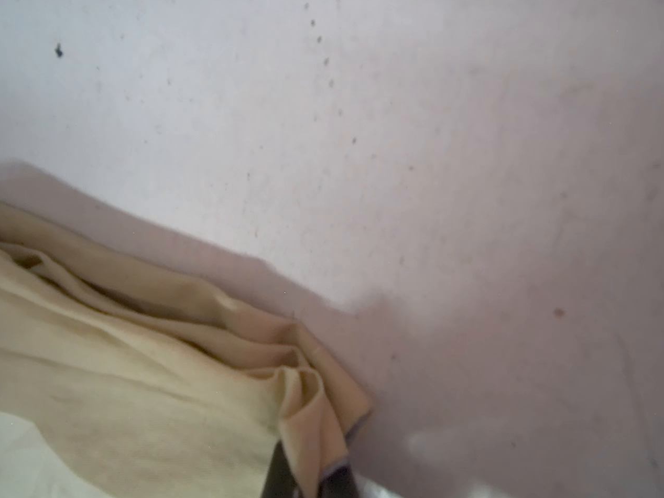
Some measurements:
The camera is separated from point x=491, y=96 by 7.5 cm.
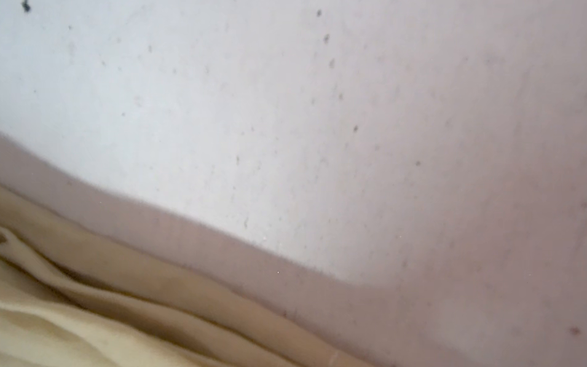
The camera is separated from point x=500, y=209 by 7.8 cm.
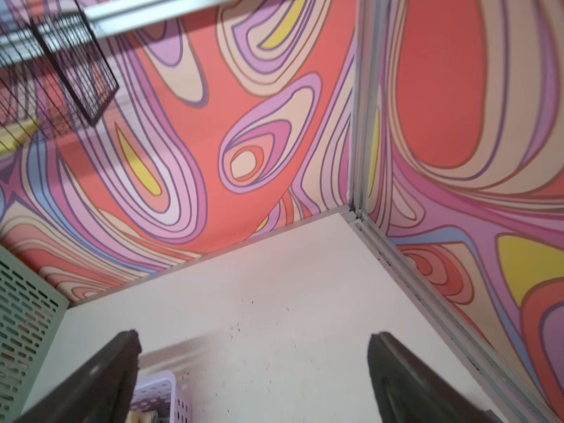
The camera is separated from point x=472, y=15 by 29.8 cm.
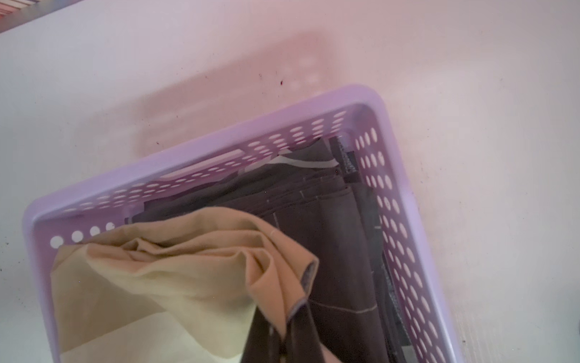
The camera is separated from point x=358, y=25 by 21.9 cm.
